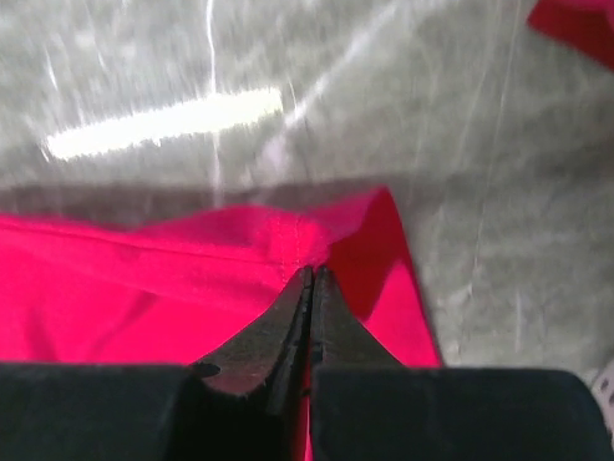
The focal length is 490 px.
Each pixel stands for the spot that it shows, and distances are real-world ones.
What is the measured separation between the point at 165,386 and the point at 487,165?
0.631 ft

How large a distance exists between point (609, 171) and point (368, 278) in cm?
11.1

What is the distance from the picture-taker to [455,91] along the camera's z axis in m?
0.196

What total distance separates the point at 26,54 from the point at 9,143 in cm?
4.3

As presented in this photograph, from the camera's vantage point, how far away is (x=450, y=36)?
0.191 metres

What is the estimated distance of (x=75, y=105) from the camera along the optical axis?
223 mm

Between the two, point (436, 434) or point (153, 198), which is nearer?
point (436, 434)

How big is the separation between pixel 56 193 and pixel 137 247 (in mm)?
50

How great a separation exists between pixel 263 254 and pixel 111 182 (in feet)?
0.268

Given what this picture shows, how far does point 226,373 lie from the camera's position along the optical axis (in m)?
0.075

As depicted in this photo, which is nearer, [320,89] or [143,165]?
[320,89]

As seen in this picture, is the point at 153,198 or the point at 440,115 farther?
the point at 153,198

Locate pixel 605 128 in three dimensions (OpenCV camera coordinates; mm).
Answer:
(121, -41, 190)

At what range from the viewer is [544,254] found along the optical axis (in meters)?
0.208

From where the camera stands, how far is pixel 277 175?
0.217 meters

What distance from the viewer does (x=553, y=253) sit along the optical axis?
207 mm

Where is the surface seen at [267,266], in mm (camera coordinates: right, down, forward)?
(-17, 15, 211)

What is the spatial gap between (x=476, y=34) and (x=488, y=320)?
0.124 m

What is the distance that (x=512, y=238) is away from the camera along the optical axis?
0.209m

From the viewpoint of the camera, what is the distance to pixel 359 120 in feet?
0.673

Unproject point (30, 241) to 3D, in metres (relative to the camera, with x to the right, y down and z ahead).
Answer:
(-0.132, 0.005, 0.239)

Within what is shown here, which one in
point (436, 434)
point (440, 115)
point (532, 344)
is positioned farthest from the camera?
point (532, 344)

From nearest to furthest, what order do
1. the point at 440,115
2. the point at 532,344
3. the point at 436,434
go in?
the point at 436,434
the point at 440,115
the point at 532,344
